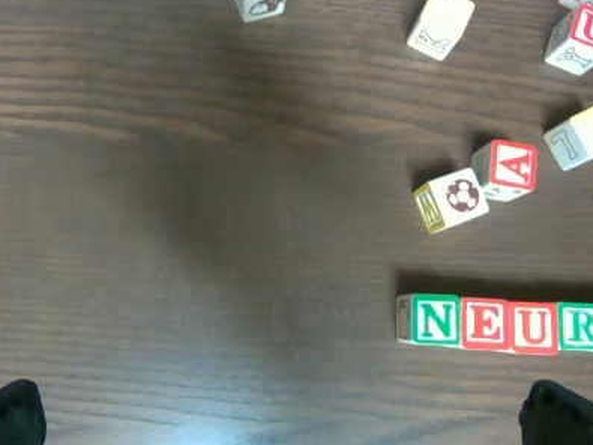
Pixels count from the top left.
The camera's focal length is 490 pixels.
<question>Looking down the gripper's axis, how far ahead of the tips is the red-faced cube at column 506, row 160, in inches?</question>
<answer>8.9 in</answer>
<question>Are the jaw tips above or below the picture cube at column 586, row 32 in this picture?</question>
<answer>below</answer>
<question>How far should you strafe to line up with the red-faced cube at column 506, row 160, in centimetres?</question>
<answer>14.3 cm to the right</answer>
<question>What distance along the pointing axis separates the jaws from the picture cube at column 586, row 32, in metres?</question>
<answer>0.282 m</answer>
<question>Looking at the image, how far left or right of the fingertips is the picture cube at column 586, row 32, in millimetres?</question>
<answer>207 mm to the right</answer>
